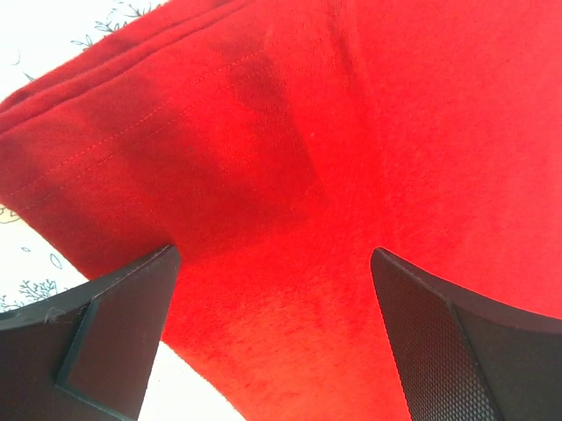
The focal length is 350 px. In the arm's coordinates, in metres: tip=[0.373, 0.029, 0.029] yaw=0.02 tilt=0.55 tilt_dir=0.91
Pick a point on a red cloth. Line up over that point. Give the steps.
Red cloth: pixel (277, 138)
Spot straight below the gripper: (260, 239)
Error right in the picture: about 0.008 m
Error up in the picture: about 0.048 m
Picture right, in the arm's axes = (cos(yaw), sin(yaw)) = (cos(0.02), sin(0.02)) = (1.000, 0.020)
Picture up, in the arm's axes = (-sin(yaw), cos(yaw)) = (-0.020, 1.000)
Move = error right * picture right + error up * picture up = 0.008 * (1.000, 0.020) + 0.048 * (-0.020, 1.000) = (0.007, 0.048) m
Goal = tip + move = (0.373, 0.029) + (0.007, 0.048) = (0.380, 0.077) m
Length of the move = sqrt(0.007^2 + 0.048^2) = 0.049 m
Lined up before the move (within 0.02 m)? 0.049 >= 0.02, so no
